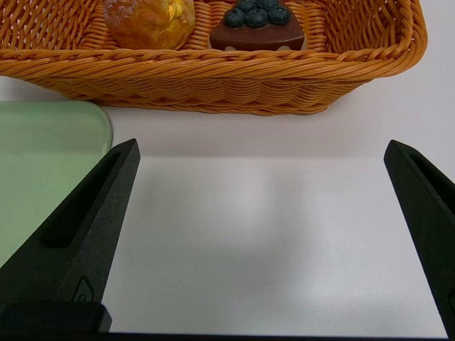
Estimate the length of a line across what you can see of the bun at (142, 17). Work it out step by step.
Real span ≈ 7.1 cm
Edges: (104, 17), (194, 17)
Span in the image = 194 - 104 = 90 px
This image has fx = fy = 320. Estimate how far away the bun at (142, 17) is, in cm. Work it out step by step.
Distance from the camera = focal length × real span / span in the image = 320 × 7.1 / 90 = 25.2 cm
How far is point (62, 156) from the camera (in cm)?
25.4
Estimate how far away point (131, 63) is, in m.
0.182
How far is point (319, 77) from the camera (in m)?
0.181
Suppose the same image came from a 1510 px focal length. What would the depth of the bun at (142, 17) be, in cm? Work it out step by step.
Distance from the camera = focal length × real span / span in the image = 1510 × 7.1 / 90 = 119.1 cm
